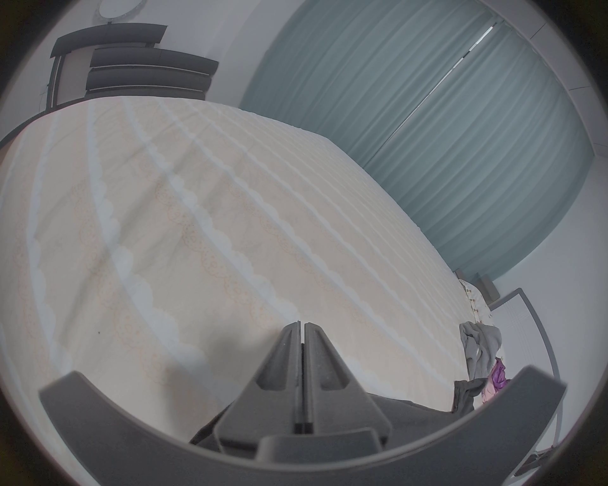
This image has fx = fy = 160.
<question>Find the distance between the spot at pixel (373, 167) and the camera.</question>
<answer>roughly 48.7 inches</answer>
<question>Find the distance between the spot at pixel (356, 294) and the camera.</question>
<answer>roughly 7.6 inches</answer>
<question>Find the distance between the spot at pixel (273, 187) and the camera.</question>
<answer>roughly 9.1 inches</answer>
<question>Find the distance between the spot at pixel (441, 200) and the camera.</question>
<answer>roughly 42.1 inches</answer>
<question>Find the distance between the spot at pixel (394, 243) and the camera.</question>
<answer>roughly 15.8 inches</answer>
